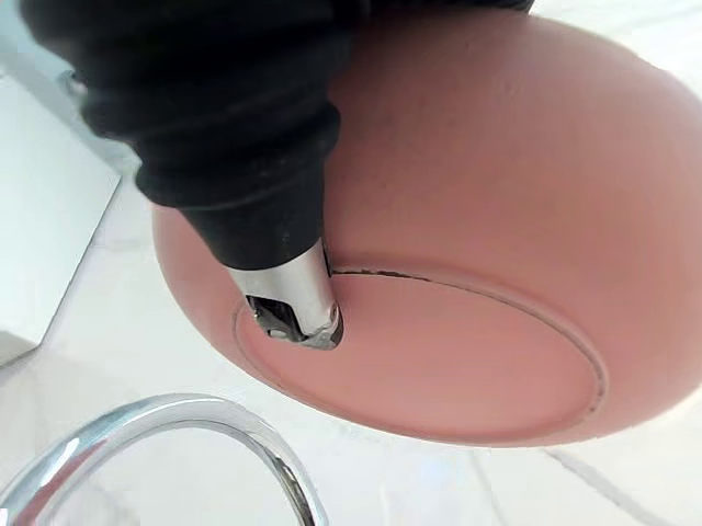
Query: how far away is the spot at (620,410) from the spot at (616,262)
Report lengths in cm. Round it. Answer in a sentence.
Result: The distance from the spot at (616,262) to the spot at (620,410) is 7 centimetres.
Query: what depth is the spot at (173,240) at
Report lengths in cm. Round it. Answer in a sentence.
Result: The depth of the spot at (173,240) is 10 centimetres.
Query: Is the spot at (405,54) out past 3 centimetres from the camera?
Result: Yes.
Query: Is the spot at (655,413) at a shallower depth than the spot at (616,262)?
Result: No.
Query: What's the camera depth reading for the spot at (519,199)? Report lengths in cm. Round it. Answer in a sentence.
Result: In this image, the depth of the spot at (519,199) is roughly 7 centimetres.
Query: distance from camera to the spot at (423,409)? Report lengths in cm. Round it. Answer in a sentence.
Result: From where the picture was taken, the spot at (423,409) is about 15 centimetres away.
